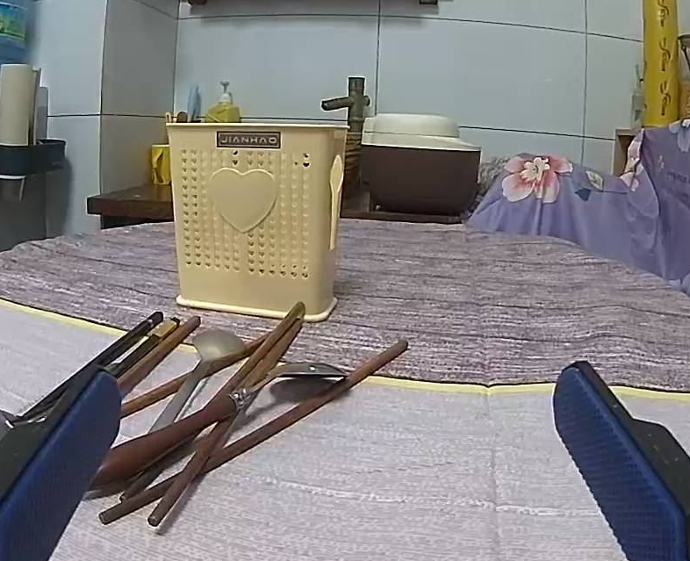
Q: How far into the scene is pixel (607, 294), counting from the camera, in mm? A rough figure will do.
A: Estimated at 497 millimeters.
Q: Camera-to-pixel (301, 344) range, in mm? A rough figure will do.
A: It's about 386 millimeters away.
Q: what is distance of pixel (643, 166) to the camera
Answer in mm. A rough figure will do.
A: The camera is 1123 millimeters from pixel (643, 166).
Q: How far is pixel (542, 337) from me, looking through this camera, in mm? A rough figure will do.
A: Its depth is about 400 millimeters.
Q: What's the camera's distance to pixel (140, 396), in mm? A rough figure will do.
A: About 287 millimeters from the camera.
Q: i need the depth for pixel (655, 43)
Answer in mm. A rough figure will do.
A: Its depth is about 1085 millimeters.
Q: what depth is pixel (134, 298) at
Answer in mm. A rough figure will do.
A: 459 millimeters.
